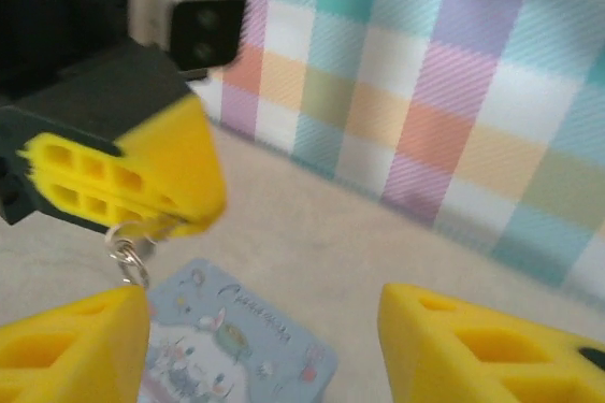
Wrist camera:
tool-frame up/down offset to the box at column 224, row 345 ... 24.0 cm down
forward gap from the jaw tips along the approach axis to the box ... 18.1 cm
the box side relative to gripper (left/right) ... Left
